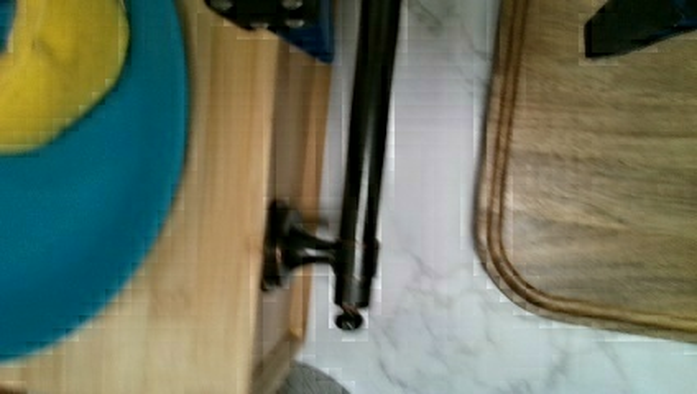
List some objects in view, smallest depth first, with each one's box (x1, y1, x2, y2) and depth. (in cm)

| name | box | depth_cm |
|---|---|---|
| yellow banana | [0, 0, 130, 154] | 20.1 |
| wooden drawer | [0, 0, 330, 394] | 23.4 |
| blue plate | [0, 0, 187, 360] | 23.9 |
| brown wooden tray | [477, 0, 697, 341] | 32.2 |

